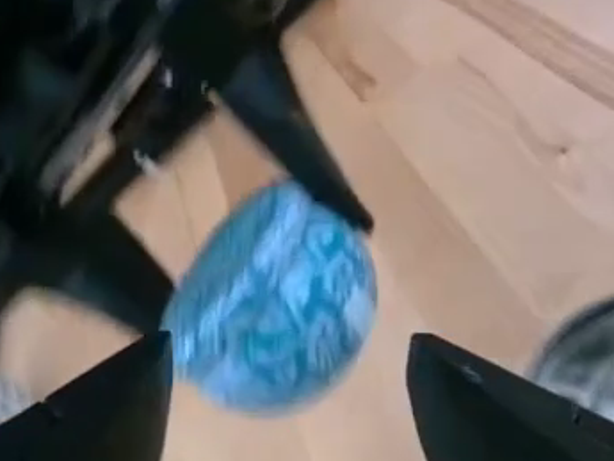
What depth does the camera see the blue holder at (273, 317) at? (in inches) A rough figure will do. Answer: It's about 5 in away.
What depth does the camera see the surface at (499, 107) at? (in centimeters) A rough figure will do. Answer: About 38 cm.
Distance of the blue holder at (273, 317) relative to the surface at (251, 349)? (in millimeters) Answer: About 9 mm apart.
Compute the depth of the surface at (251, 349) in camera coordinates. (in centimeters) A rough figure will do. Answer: About 14 cm from the camera.
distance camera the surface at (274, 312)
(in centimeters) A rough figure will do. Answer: Looks like 14 cm.
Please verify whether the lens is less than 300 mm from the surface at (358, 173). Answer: No.
